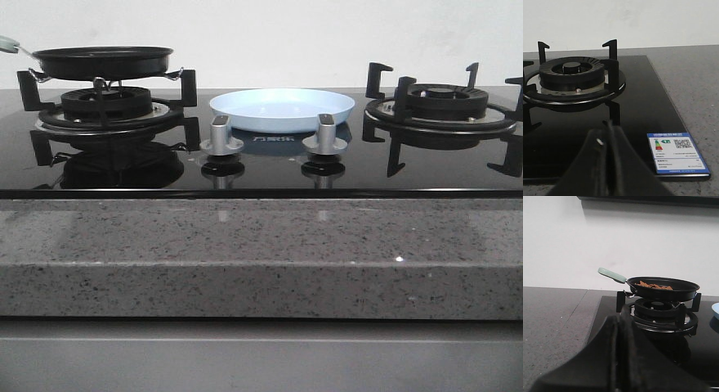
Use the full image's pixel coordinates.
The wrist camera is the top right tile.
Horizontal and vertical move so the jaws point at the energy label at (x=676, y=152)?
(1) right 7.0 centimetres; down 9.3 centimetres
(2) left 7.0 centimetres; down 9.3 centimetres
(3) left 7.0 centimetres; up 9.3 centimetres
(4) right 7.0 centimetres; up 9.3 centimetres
1
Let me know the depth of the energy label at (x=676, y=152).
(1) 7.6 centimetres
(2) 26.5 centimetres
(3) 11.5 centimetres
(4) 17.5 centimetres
2
